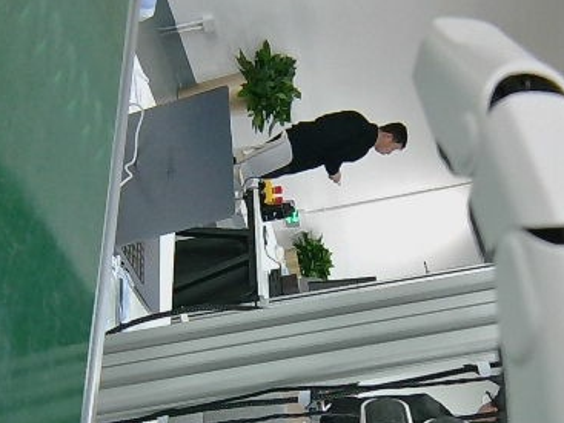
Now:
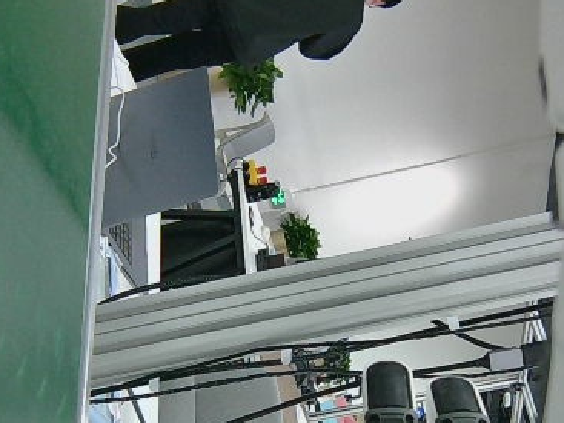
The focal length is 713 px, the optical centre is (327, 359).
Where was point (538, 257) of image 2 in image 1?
out of view
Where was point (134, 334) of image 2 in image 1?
[143, 368]
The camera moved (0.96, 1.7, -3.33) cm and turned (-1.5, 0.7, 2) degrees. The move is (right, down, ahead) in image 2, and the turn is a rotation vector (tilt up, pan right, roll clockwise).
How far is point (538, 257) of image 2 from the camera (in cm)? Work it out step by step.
In image 1: out of view, so can't triangulate
Depth by eye ≈ 51.2 cm
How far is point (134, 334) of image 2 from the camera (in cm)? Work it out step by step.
In image 1: (143, 368)
Lens distortion: small
Without the rotation = (143, 368) rotated by (1.5, -0.7, -2) degrees = (134, 356)
Parallax in y = 356 - 334 = 22 px
Pixels from centre = 356 - 359 = -3 px
Depth = (focal length * move down - pixels from centre * move ahead) / parallax = (713 * 1.7 - (-3) * (-3.33)) / 22 = (1212.1 - 9.99) / 22 = 1202.11 / 22 = 54.6 cm
